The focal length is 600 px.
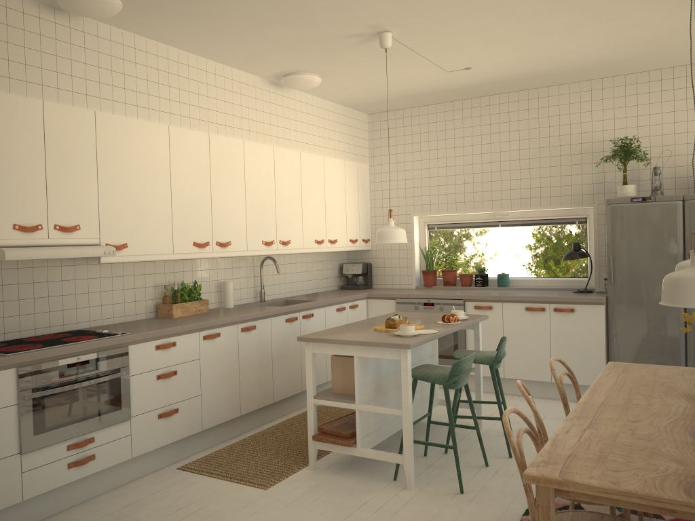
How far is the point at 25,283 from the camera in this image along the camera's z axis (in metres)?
3.71

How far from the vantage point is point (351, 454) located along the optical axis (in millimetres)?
3714

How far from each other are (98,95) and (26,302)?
4.47 feet

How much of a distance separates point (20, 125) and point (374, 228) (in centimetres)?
407

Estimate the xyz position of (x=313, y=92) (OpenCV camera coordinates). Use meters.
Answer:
(-0.33, -1.56, 5.75)

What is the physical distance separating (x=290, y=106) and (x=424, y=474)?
3.43 metres

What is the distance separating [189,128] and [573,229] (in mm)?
3722

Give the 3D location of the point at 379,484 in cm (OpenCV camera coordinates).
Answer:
(19, 137, 360)

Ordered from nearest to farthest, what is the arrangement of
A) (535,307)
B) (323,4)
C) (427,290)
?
(323,4) → (535,307) → (427,290)

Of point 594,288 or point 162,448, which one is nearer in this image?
point 162,448

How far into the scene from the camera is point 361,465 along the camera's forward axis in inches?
155

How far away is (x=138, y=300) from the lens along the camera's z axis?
14.6 ft

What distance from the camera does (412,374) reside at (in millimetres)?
3653

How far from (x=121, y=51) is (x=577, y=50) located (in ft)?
11.0

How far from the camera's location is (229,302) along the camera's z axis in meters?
5.09

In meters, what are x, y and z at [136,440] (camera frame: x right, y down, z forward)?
(-1.31, 1.14, 3.72)

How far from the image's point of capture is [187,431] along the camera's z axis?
409 centimetres

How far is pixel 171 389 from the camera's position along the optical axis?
156 inches

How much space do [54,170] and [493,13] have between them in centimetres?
288

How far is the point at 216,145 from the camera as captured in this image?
4693 mm

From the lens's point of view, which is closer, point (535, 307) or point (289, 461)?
point (289, 461)

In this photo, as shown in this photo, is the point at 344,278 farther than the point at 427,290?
Yes

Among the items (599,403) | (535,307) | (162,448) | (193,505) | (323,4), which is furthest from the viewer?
(535,307)
